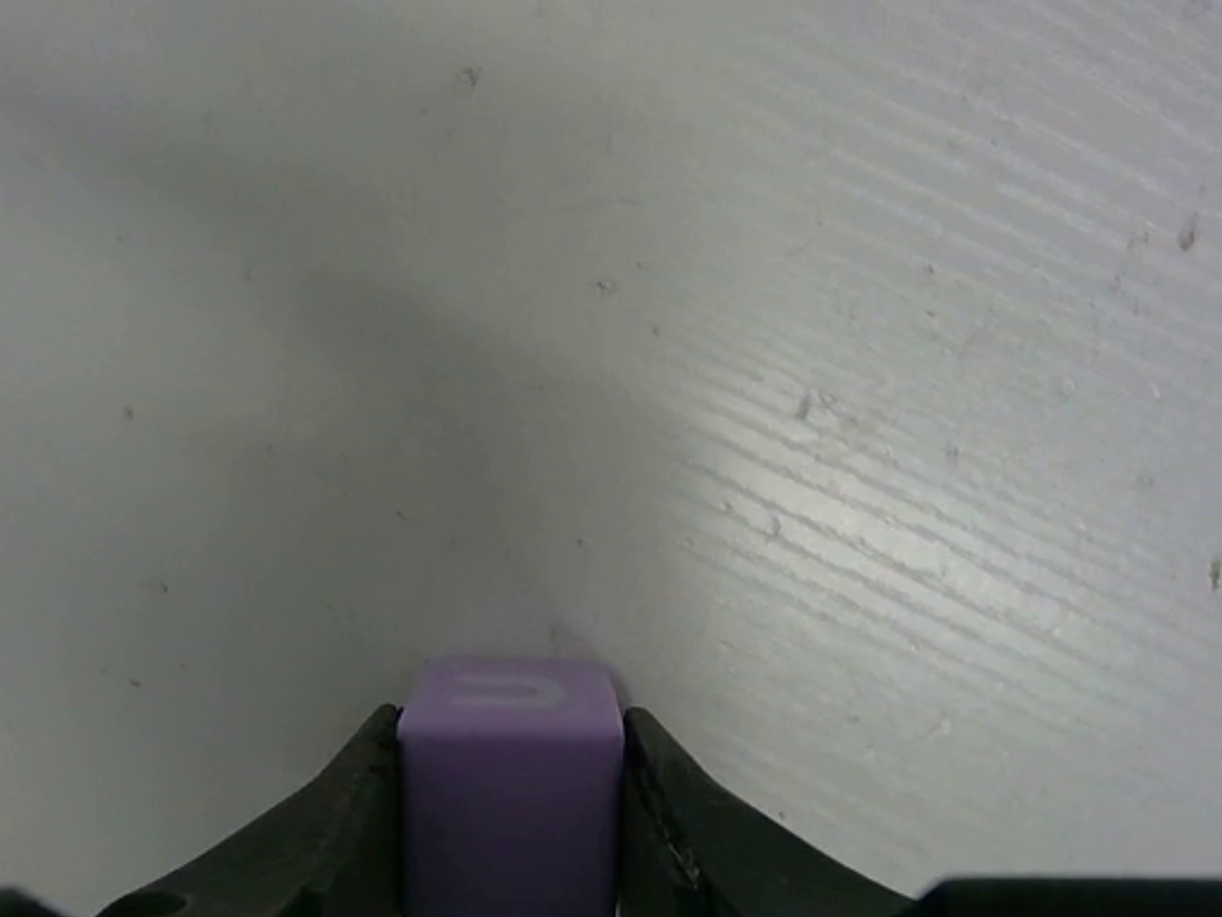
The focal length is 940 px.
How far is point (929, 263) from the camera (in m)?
0.14
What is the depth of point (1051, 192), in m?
0.14
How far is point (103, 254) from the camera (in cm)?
14.4
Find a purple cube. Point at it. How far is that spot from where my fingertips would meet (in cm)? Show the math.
Where the fingertips would meet: at (509, 727), depth ~ 14.9 cm
Purple cube: at (507, 741), depth ~ 11.7 cm
Ahead = object depth - fingertip depth = 11.7 - 14.9 = -3.2 cm
Right of the fingertips ~ 0.0 cm
Down from the fingertips ~ -0.3 cm
Straight-line distance = sqrt(ahead**2 + right**2 + down**2) = sqrt((-3.2)**2 + 0.0**2 + (-0.3)**2) = 3.2 cm
